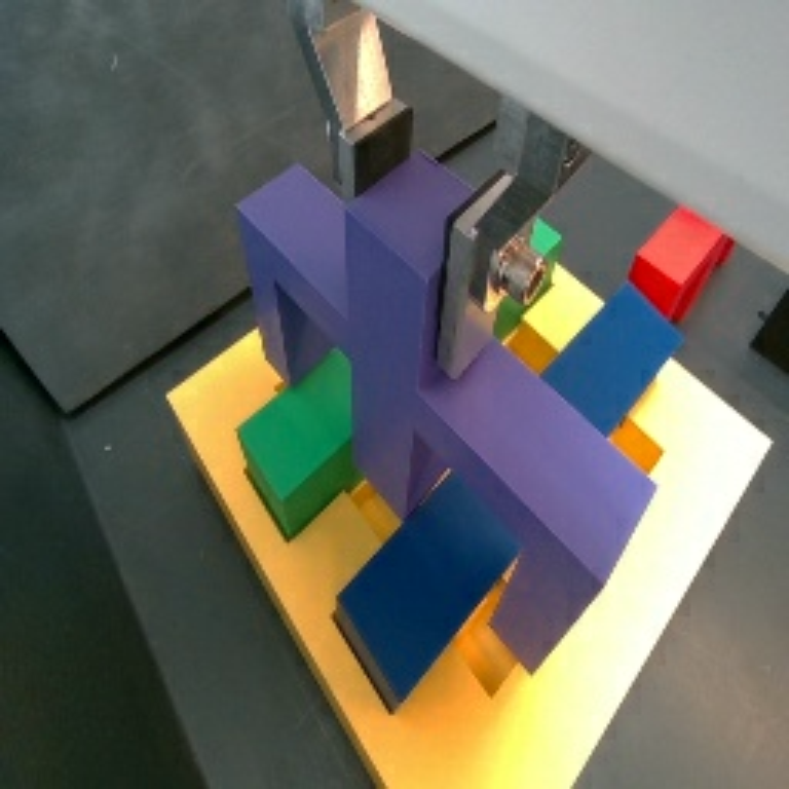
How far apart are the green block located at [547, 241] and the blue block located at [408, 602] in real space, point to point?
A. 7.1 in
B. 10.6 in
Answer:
A.
